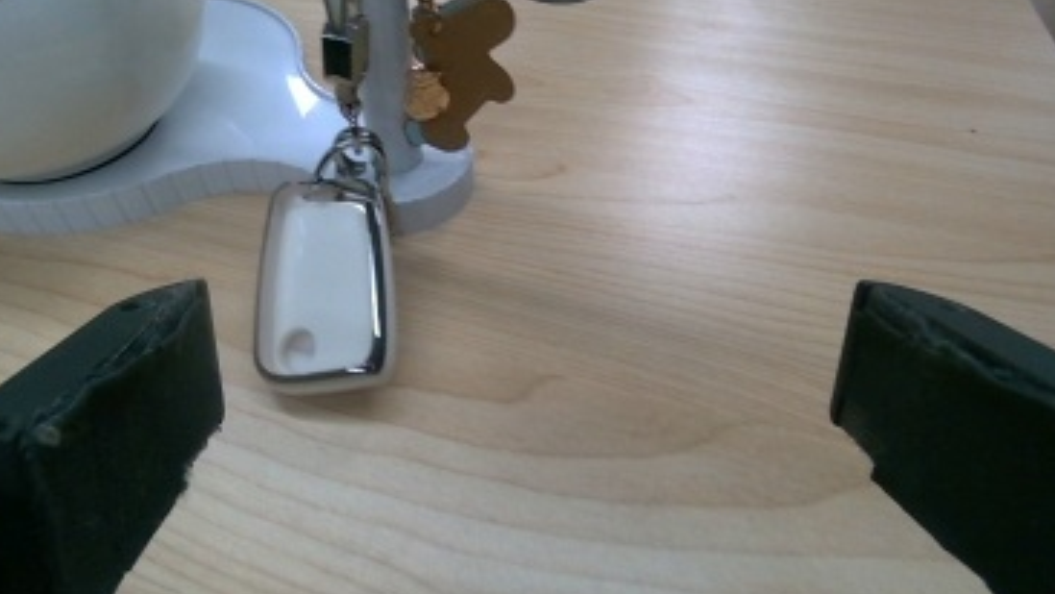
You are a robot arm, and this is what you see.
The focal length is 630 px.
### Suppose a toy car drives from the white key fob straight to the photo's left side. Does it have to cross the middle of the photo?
No

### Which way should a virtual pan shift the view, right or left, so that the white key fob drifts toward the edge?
Right

